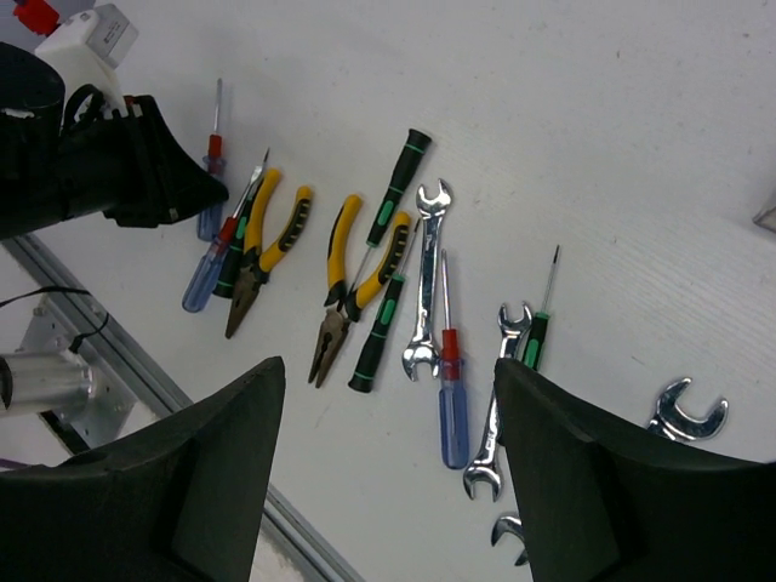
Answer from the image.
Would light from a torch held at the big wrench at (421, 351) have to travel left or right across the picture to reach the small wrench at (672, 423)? right
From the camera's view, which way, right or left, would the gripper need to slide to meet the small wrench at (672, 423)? right
